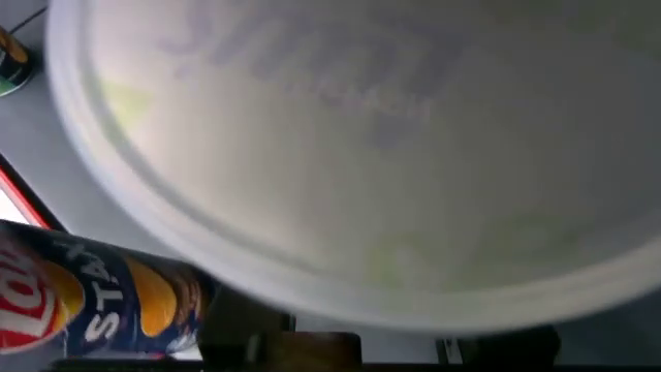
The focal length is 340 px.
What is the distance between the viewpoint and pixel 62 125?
1.062ft

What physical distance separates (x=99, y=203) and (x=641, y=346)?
1.406ft

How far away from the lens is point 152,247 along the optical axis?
0.27 m

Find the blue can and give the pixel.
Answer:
(93, 300)

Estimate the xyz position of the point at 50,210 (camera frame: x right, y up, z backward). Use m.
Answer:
(-0.240, -0.021, -0.290)

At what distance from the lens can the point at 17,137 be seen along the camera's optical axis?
321 millimetres

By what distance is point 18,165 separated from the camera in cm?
30.8

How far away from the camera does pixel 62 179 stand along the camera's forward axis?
0.30 meters

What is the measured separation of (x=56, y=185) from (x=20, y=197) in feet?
0.11

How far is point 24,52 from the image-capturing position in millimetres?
339

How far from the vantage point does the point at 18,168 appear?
30.7cm

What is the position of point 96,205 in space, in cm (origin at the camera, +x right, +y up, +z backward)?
(-19.9, -1.7, -28.9)

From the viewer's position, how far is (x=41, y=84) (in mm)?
346
